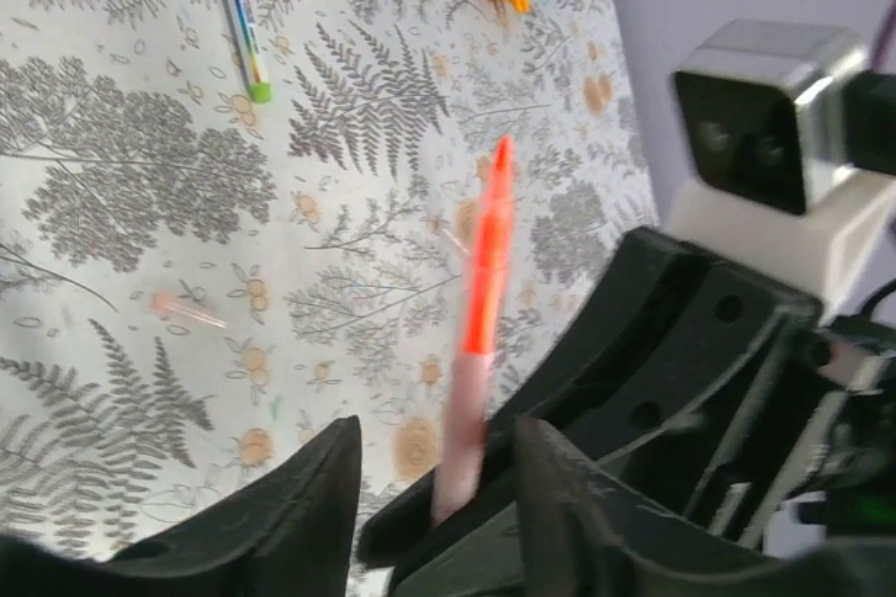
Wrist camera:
> How far laterally do the gripper fingers have to travel to be aligned with the pen at <455, 482> in millimeters? Reply in plain English.
3 mm to the right, more or less.
